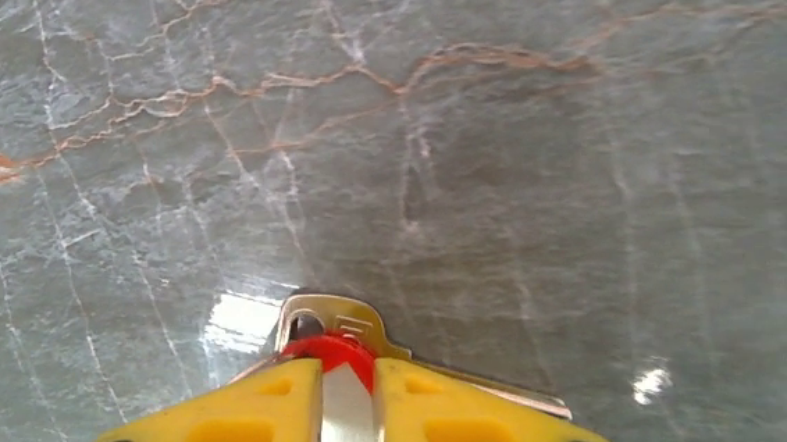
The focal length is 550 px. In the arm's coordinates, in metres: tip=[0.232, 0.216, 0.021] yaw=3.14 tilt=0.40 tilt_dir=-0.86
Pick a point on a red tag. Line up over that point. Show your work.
Red tag: at (342, 355)
Going straight down, the gripper lands at: (357, 368)
Gap right in the image ≈ -0.003 m
Gap up in the image ≈ 0.003 m
Image right, in the arm's axes = (cos(yaw), sin(yaw)) = (cos(3.14), sin(3.14)) = (-1.000, 0.002)
Image up, in the arm's axes = (-sin(yaw), cos(yaw)) = (-0.002, -1.000)
Move = gap right × image right + gap up × image up = -0.003 × (-1.000, 0.002) + 0.003 × (-0.002, -1.000) = (0.003, -0.003) m
Target = tip + move = (0.232, 0.216) + (0.003, -0.003) = (0.235, 0.213) m
Distance to move = √(0.003² + (-0.003)²) = 0.004 m
Already lined up (within 0.02 m)? 0.004 < 0.02, so yes
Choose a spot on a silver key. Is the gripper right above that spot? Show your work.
Silver key: at (331, 320)
Going straight down, the gripper lands at: (357, 368)
Gap right in the image ≈ -0.006 m
Gap up in the image ≈ 0.009 m
Image right, in the arm's axes = (cos(yaw), sin(yaw)) = (cos(3.14), sin(3.14)) = (-1.000, 0.002)
Image up, in the arm's axes = (-sin(yaw), cos(yaw)) = (-0.002, -1.000)
Move = gap right × image right + gap up × image up = -0.006 × (-1.000, 0.002) + 0.009 × (-0.002, -1.000) = (0.006, -0.009) m
Target = tip + move = (0.232, 0.216) + (0.006, -0.009) = (0.238, 0.207) m
Distance to move = √(0.006² + (-0.009)²) = 0.011 m
Lined up (within 0.02 m)? 0.011 < 0.02, so yes
